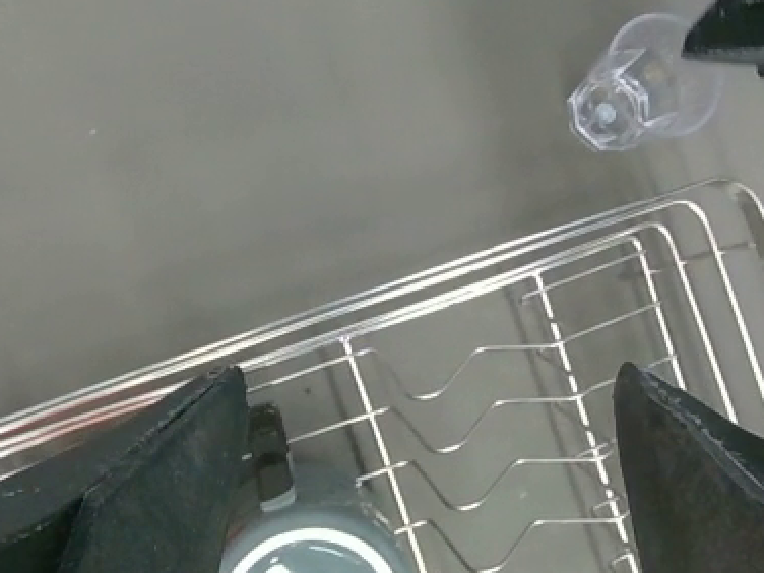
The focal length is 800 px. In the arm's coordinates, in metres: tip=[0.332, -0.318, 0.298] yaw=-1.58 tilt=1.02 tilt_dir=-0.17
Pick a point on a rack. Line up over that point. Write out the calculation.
Rack: pixel (456, 385)
Where the gripper would land: (306, 389)
Error right in the image ≈ 0.081 m
Error up in the image ≈ 0.002 m
Image right, in the arm's axes = (cos(yaw), sin(yaw)) = (cos(-1.58), sin(-1.58)) = (-0.009, -1.000)
Image up, in the arm's axes = (-sin(yaw), cos(yaw)) = (1.000, -0.009)
Move = error right · image right + error up · image up = 0.081 · (-0.009, -1.000) + 0.002 · (1.000, -0.009) = (0.001, -0.081) m
Target = tip + move = (0.332, -0.318) + (0.001, -0.081) = (0.333, -0.399) m
Length of the move = √(0.001² + (-0.081)²) = 0.081 m
Lined up to begin with (within 0.02 m)? 0.081 ≥ 0.02, so no
